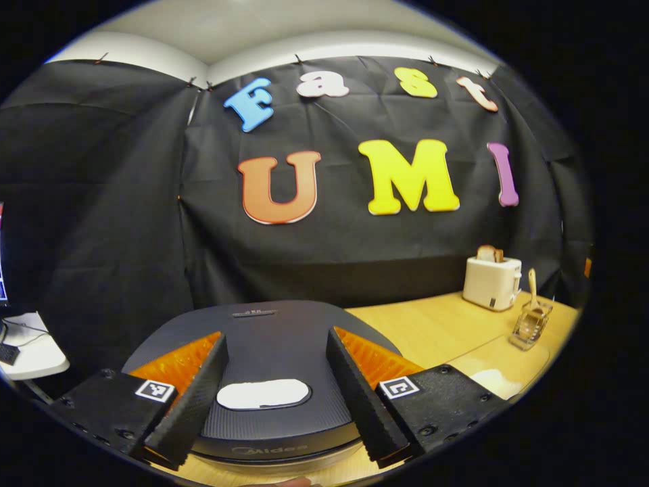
**Which is closer to the camera if you compare pixel [205, 128] and pixel [130, 241]?**
Pixel [130, 241]

**Can you see whether pixel [300, 113] or pixel [196, 385] is farther from the camera?**
Pixel [300, 113]

**Could you estimate how far pixel [252, 287] is from the camera?**
27.6 inches

**Along the viewing direction, how far away is pixel [341, 379]?**
3.8 inches

**How far is pixel [282, 404] from me, looking through this camera?**
3.1 inches

**Based on this photo, what's the distance between pixel [341, 379] and pixel [205, 128]?**
41.0 inches

